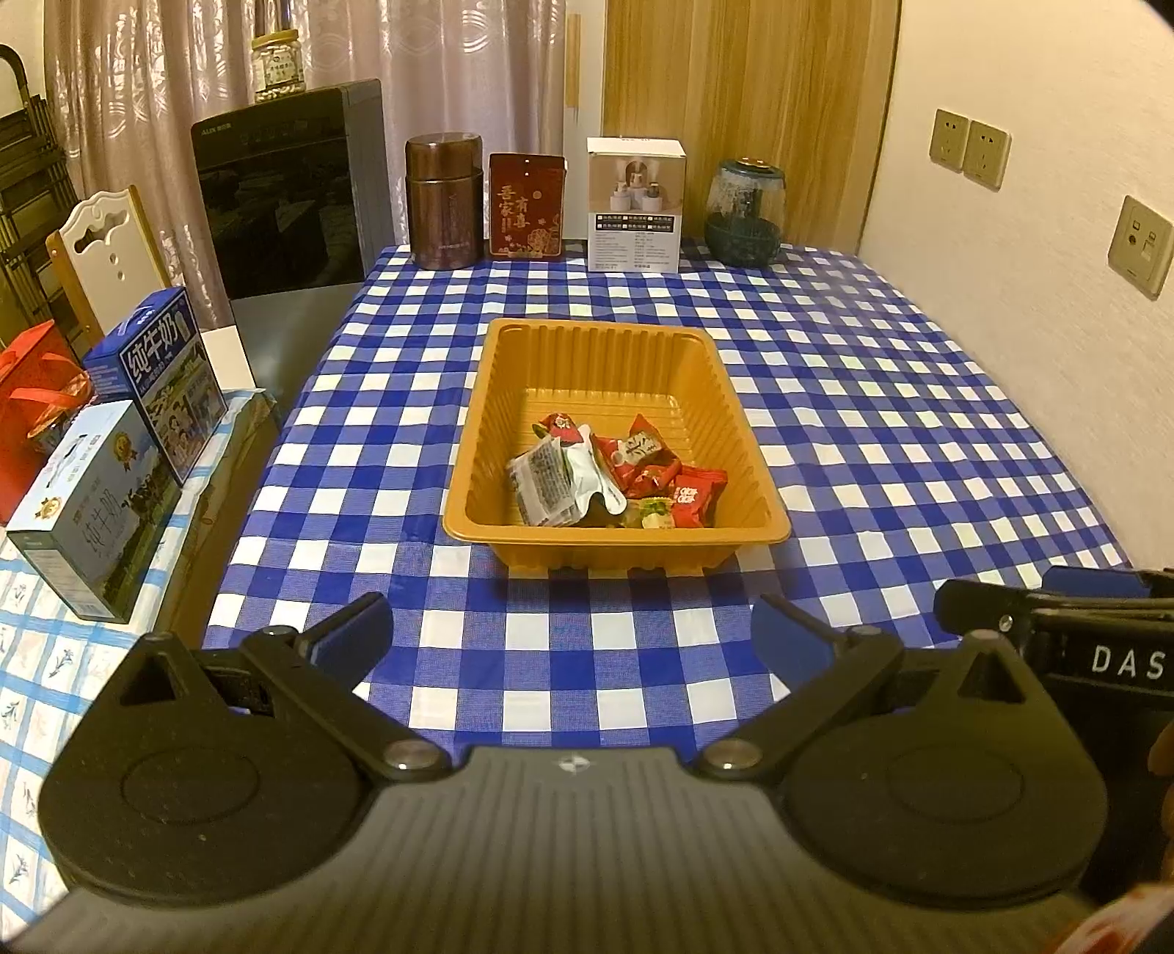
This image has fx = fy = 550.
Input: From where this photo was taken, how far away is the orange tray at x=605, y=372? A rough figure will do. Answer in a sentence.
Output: From the lens, the orange tray at x=605, y=372 is about 53 cm away.
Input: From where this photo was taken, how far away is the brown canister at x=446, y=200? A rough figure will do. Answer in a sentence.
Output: From the lens, the brown canister at x=446, y=200 is about 69 cm away.
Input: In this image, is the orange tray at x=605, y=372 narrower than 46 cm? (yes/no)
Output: Yes
